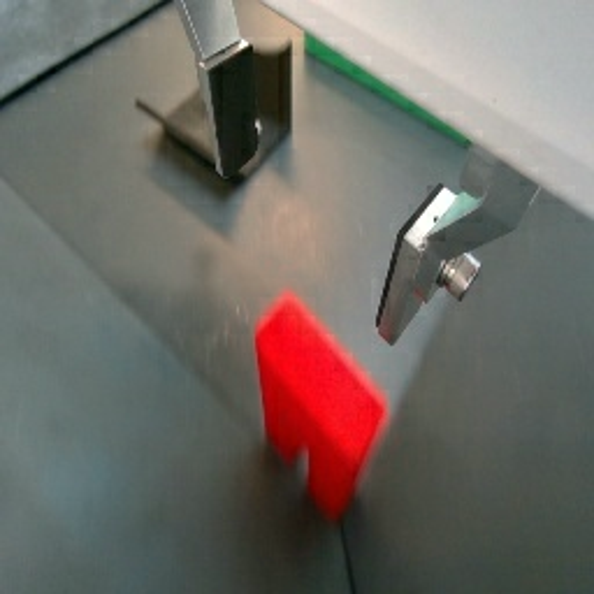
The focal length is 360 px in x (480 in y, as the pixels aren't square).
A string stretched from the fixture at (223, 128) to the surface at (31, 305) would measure 167mm.
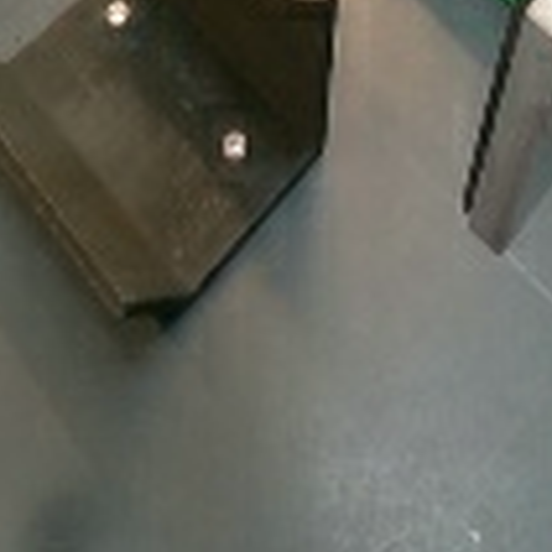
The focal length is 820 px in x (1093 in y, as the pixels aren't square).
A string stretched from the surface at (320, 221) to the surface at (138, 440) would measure 97mm.
